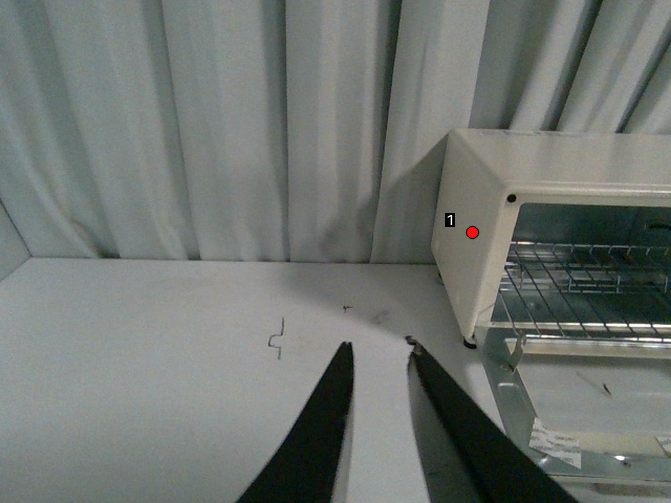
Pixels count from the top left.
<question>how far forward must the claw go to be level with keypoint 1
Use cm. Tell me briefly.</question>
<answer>Around 29.6 centimeters forward.</answer>
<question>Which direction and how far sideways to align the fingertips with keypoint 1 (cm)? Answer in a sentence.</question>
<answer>I'd say 12.8 centimeters to the right.</answer>
